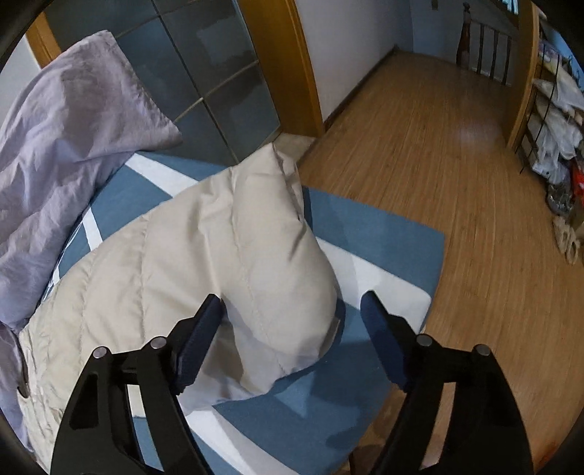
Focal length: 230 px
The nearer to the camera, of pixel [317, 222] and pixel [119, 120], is pixel [317, 222].
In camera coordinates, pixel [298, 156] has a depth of 1361 mm.
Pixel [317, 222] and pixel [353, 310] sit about 63 mm from each other.
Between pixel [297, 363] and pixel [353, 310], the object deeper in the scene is pixel [353, 310].
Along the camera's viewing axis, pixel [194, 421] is 97 mm out.
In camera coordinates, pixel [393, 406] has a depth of 488 mm.
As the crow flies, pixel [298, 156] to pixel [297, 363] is 1389 mm.
